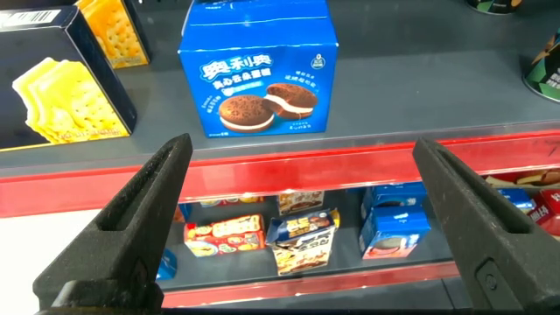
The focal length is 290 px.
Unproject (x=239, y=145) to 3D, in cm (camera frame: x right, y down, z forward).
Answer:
(-3.7, -1.5, 26.2)

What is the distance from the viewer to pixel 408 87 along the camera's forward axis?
0.30 metres

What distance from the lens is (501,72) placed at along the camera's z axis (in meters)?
0.32

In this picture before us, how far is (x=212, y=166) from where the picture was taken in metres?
0.26

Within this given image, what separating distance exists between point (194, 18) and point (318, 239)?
1.322ft

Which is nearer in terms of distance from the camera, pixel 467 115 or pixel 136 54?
pixel 467 115

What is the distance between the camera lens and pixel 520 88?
0.30 meters

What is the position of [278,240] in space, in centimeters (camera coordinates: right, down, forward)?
(-0.2, 13.5, 49.2)

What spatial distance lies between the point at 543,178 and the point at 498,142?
0.52 m

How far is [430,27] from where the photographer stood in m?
0.37

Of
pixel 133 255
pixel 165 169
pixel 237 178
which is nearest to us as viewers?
pixel 133 255

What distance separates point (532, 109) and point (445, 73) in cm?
8.9

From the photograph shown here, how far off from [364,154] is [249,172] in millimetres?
106

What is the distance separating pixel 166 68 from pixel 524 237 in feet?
1.17

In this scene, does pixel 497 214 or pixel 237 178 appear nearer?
pixel 497 214

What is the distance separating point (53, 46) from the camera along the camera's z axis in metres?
0.20

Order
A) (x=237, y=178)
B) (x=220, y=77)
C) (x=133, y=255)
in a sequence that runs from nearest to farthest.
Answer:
(x=133, y=255), (x=220, y=77), (x=237, y=178)

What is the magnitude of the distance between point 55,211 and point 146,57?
195mm

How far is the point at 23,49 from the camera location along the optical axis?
20.2 cm

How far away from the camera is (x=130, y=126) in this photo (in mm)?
276

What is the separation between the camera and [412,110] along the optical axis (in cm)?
28.4

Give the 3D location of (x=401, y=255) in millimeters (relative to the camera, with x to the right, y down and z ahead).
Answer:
(258, 200, 607)
